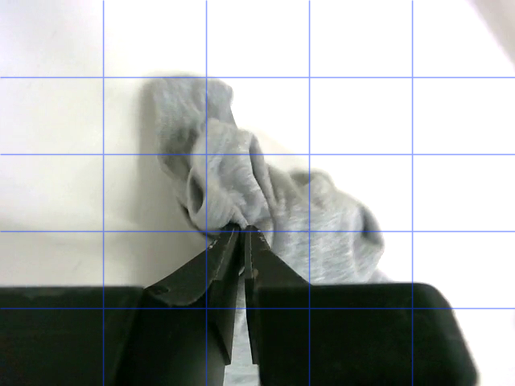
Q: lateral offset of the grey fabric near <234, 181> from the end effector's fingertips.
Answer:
Left by 0.004 m
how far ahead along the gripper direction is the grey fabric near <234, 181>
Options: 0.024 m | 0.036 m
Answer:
0.024 m
